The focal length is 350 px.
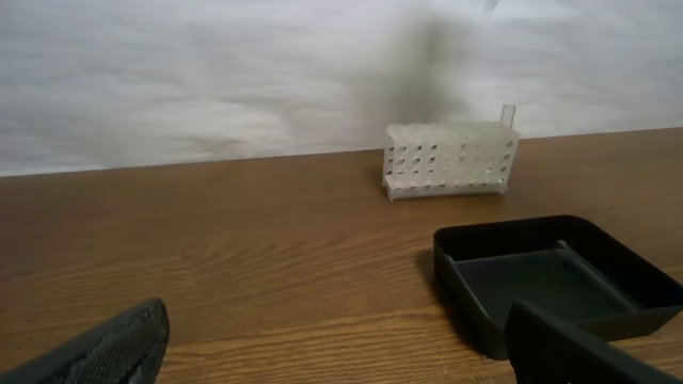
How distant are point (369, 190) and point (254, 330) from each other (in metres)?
0.28

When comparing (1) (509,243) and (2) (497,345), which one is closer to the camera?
(2) (497,345)

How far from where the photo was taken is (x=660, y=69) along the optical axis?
2.254 ft

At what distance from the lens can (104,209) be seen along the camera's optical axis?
478mm

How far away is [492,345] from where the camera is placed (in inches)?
10.65

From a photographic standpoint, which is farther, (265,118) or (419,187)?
(265,118)

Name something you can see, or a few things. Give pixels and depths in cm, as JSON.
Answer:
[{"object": "rack", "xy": [448, 160], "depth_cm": 48.5}]

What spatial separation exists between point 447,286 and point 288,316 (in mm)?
153

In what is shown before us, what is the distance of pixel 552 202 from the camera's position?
0.49 m

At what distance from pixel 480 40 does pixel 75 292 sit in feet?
2.23

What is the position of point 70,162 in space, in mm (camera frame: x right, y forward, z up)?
(-450, 582, 52)

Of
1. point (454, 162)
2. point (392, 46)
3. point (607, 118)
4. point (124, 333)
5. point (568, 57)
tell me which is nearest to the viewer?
point (124, 333)

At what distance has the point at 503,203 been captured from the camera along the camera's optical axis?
0.49 metres

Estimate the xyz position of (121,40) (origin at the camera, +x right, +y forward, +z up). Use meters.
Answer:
(-0.318, 0.508, 0.227)

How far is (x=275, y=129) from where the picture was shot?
614mm

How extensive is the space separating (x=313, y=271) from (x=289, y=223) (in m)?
0.10

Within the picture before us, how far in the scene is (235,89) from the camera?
1.862ft

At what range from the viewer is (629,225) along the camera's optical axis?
1.459ft
